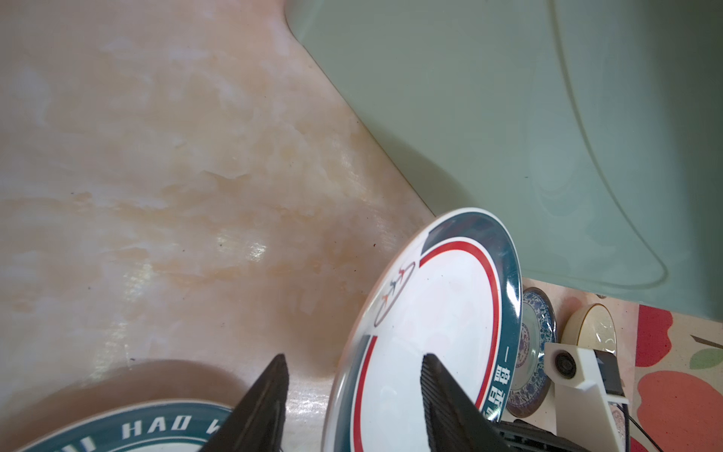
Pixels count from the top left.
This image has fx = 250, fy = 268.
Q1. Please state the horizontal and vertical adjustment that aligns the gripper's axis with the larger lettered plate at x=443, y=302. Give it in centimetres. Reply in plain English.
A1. You'd move 5.4 centimetres to the right and 2.1 centimetres down.

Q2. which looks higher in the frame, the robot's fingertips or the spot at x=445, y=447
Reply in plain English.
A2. In the frame, the robot's fingertips appear higher than the spot at x=445, y=447.

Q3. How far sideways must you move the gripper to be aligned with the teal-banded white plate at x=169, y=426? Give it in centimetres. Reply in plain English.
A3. 10.2 centimetres to the left, roughly.

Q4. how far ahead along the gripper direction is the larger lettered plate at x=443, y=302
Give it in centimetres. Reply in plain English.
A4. Still 5.4 centimetres.

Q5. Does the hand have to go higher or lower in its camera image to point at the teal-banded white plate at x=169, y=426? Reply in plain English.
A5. Looks like down.

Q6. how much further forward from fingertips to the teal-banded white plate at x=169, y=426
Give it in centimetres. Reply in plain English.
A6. Approx. 1.8 centimetres.

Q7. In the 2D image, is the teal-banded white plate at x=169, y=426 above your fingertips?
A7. No.

